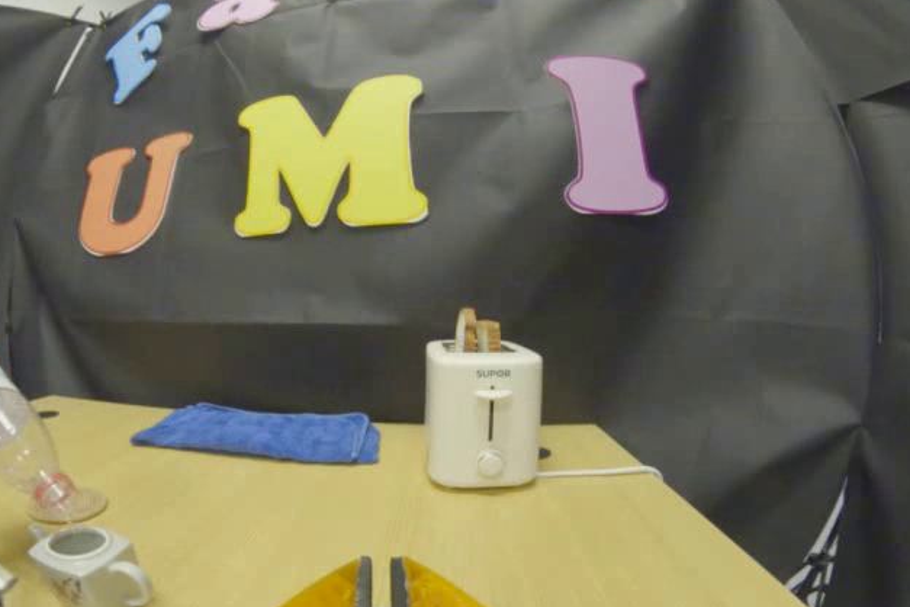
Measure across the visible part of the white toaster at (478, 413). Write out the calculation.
True size ≈ 12.2 cm
Edge pixels: (425, 413), (539, 413)
Apparent size = 539 - 425 = 114 px
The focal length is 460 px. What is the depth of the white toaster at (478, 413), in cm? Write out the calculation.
Distance from the camera = focal length · true size / apparent size = 460 · 12.2 / 114 = 49.2 cm
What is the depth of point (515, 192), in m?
0.615
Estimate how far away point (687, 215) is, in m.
0.536
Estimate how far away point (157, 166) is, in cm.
82.8
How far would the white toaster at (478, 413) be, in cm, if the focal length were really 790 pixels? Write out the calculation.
Distance from the camera = focal length · true size / apparent size = 790 · 12.2 / 114 = 84.5 cm
